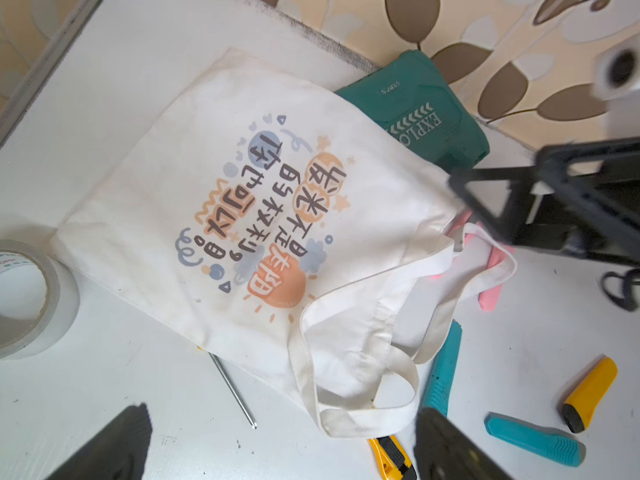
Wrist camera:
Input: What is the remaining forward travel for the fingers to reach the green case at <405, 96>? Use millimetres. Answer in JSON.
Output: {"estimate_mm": 403}
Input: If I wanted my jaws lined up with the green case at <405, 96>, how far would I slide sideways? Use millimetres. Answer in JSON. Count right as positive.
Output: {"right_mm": 177}
